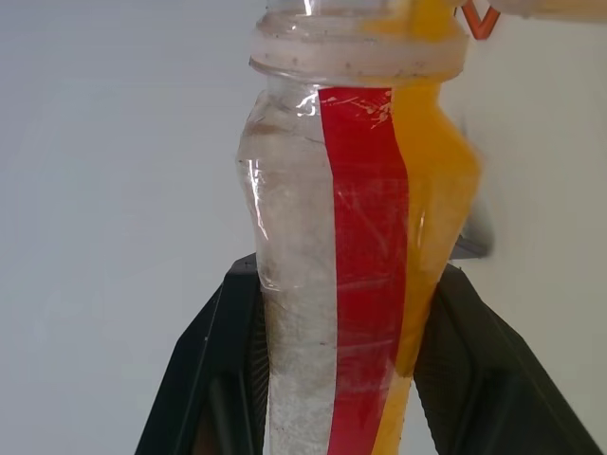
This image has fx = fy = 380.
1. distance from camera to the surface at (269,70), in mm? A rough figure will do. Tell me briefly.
It's about 65 millimetres away.
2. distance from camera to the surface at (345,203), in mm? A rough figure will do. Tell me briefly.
It's about 61 millimetres away.
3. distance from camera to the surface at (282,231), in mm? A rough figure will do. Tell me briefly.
It's about 66 millimetres away.
